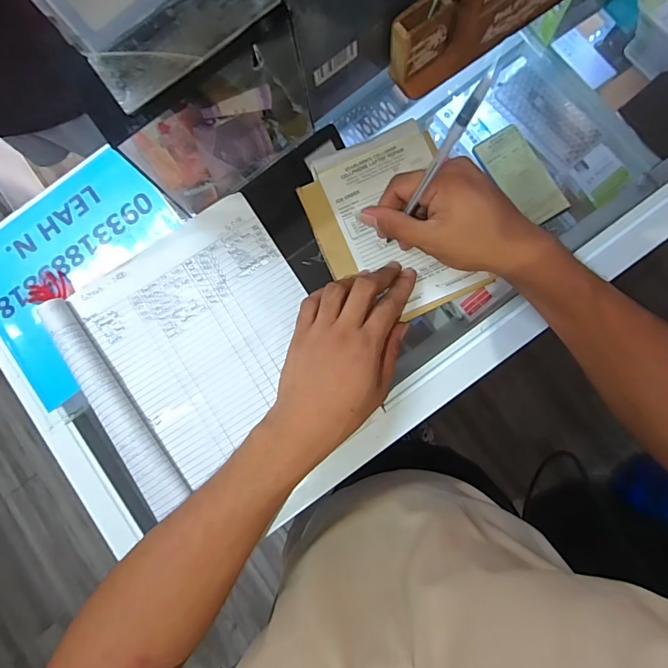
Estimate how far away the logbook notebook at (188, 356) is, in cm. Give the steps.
Edges: (41, 303), (164, 517)
Actual size: about 22.3 cm
Size in the image = sqrt((164 - 41)^2 + (517 - 303)^2) = 247 px
Focal length: about 410 px
Depth = focal length * actual size / size in the image = 410 * 22.3 / 247 = 37.0 cm
